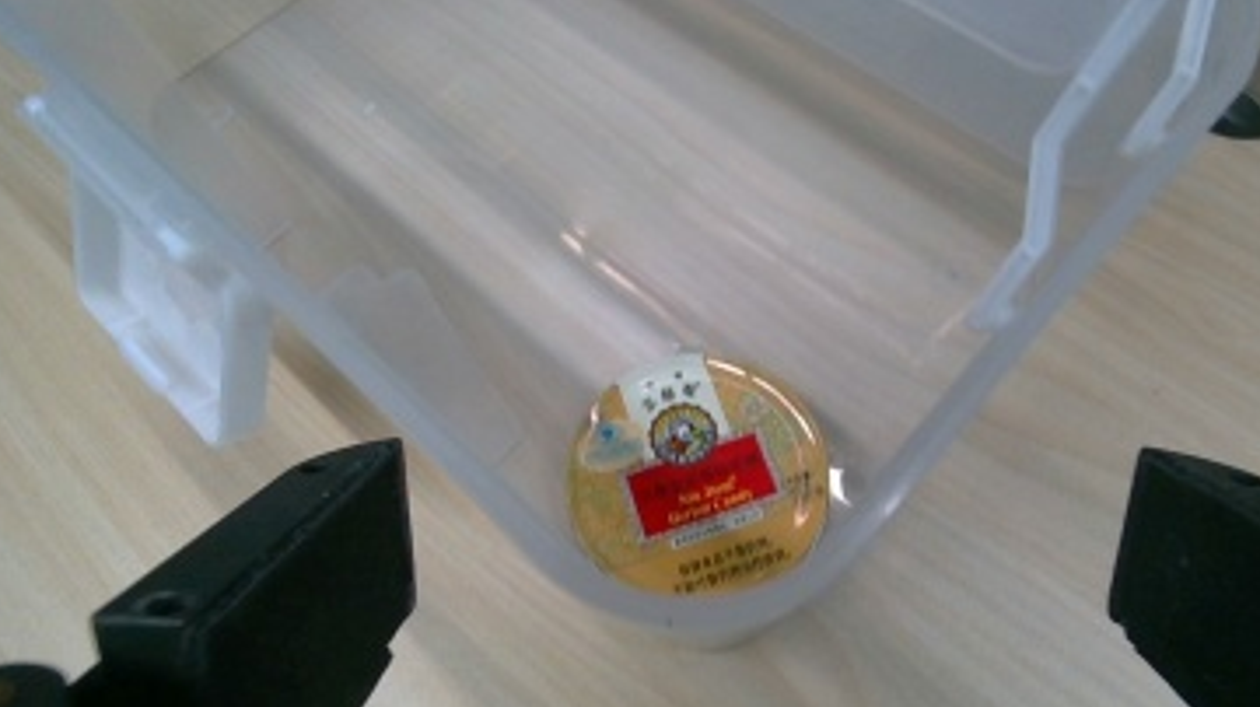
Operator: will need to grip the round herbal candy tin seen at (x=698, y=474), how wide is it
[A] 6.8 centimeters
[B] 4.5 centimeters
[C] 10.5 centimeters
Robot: A
